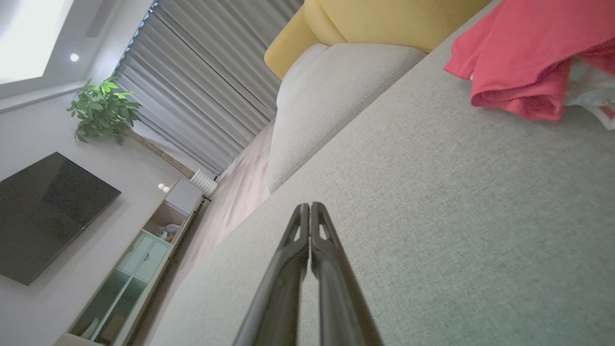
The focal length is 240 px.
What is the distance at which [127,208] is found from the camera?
8.515ft

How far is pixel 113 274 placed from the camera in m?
1.88

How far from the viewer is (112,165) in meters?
2.79

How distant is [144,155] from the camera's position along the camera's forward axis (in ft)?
10.71

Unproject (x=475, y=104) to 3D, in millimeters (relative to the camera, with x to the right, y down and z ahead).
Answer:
(153, -81, 212)

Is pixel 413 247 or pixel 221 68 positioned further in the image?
pixel 221 68

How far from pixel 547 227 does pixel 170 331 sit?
589 millimetres

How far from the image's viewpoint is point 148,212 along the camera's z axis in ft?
9.07

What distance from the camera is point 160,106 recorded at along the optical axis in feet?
11.73

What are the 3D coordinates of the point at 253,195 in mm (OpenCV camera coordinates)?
(-444, 28, 1952)

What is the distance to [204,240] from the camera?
222.3cm

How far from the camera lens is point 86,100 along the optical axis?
265.0cm

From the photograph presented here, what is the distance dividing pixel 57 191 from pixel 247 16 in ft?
9.63

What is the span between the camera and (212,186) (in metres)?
3.50

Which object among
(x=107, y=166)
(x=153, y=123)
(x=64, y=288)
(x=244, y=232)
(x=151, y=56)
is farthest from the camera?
(x=153, y=123)

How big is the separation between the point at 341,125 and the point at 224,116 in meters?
3.57

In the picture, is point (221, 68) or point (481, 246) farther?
point (221, 68)

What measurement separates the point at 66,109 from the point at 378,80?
3.89 metres

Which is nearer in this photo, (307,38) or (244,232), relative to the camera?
(244,232)

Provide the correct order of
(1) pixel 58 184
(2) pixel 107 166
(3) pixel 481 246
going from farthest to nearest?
(2) pixel 107 166
(1) pixel 58 184
(3) pixel 481 246

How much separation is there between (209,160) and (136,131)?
43.62 inches

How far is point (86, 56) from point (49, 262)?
2808 millimetres

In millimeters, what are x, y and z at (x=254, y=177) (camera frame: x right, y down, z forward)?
(-523, -150, 2321)
